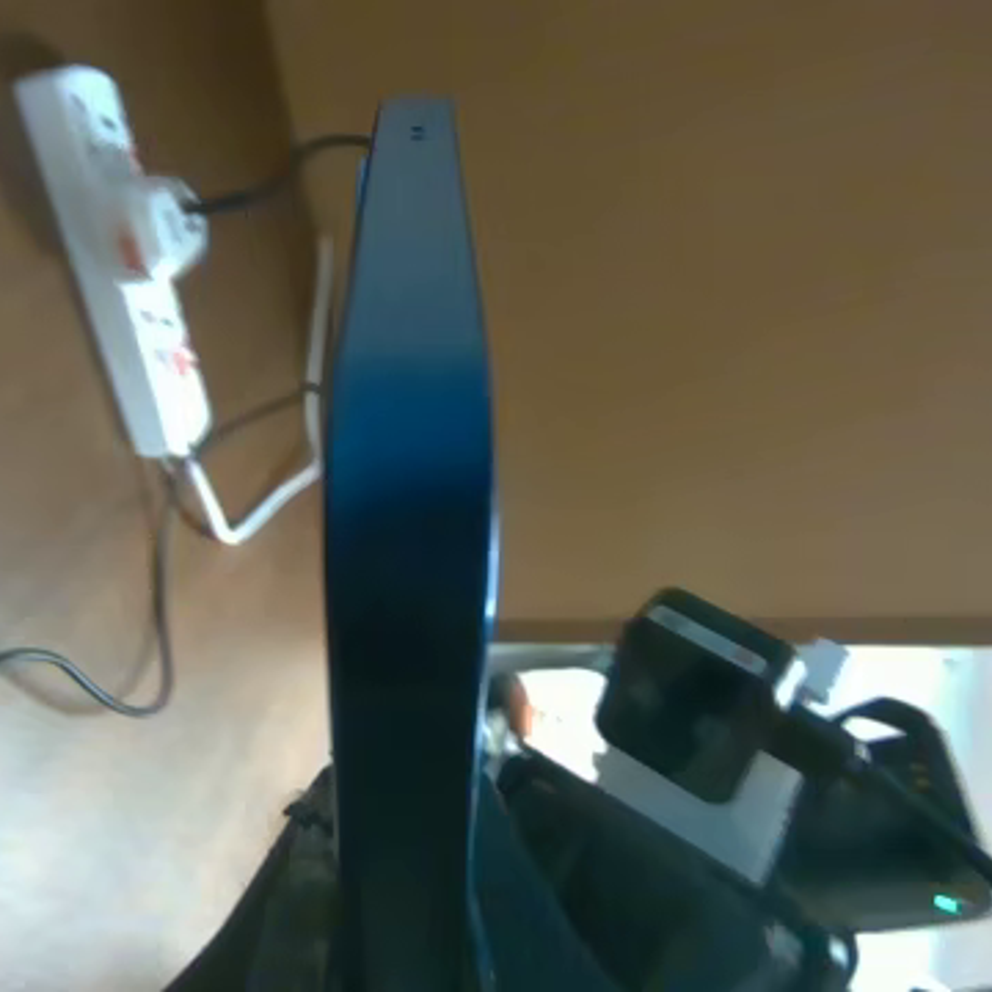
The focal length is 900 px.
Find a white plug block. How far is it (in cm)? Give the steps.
Location: (130, 232)
Endpoints: (81, 68), (199, 435)
Span in pixels = sqrt((199 - 81)^2 + (435 - 68)^2) = 386 px
Physical span ≈ 20.4 cm
Distance = focal length * physical span / span in pixels = 900 * 20.4 / 386 = 47.6 cm
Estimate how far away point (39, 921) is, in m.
0.406
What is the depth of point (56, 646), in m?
0.433
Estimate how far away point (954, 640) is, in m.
0.885
